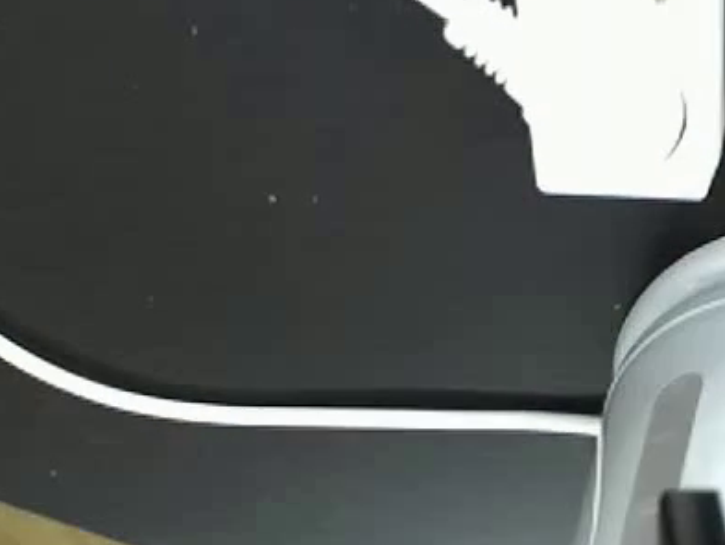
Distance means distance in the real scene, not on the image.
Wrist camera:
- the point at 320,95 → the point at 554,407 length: 5.4 in.
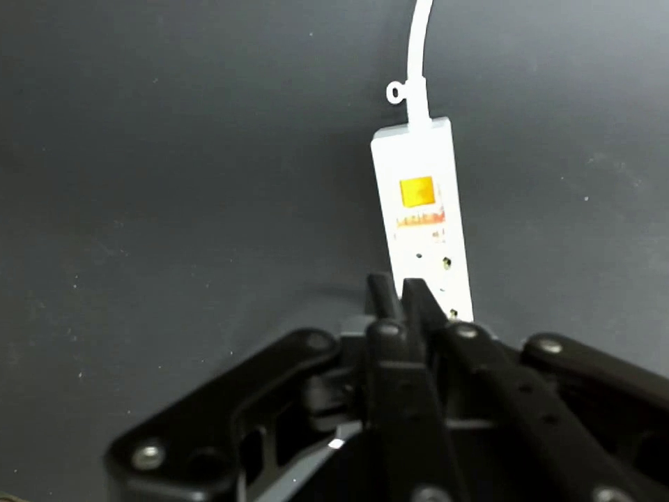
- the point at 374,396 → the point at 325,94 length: 11.9 in.
